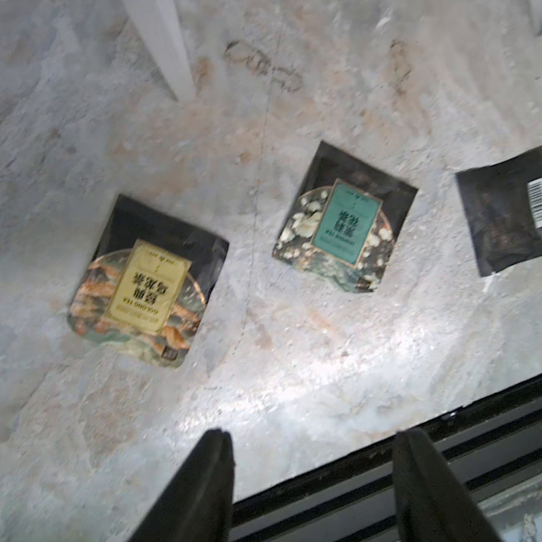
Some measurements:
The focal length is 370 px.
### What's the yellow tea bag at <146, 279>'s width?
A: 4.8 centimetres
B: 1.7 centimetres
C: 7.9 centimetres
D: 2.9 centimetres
C

